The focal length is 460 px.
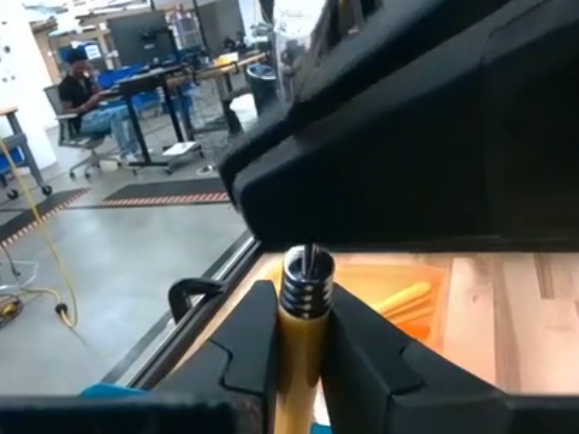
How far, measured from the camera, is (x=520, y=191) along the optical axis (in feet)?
0.237

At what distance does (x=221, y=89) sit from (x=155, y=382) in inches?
177.94

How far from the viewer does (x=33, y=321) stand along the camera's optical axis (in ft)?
7.733

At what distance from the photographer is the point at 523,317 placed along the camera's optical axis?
46.8cm

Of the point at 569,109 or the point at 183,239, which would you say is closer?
the point at 569,109

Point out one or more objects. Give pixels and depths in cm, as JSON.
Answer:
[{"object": "gold handle", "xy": [292, 372], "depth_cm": 9.3}]

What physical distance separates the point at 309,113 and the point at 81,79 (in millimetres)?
5130

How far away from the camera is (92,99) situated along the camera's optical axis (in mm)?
4335

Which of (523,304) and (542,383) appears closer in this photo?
(542,383)

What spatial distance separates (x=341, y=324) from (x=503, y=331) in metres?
0.429

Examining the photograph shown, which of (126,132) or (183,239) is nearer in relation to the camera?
(183,239)

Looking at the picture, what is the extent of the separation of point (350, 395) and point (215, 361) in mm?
27

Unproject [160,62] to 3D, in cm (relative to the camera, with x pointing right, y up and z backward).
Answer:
(-123.4, 147.0, -428.9)

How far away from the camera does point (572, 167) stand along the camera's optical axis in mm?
71

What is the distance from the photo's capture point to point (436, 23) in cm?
8.2

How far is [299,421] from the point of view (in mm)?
98

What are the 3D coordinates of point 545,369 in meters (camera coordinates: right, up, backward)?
(0.217, -0.130, -0.404)

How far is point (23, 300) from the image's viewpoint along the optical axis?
259.8cm
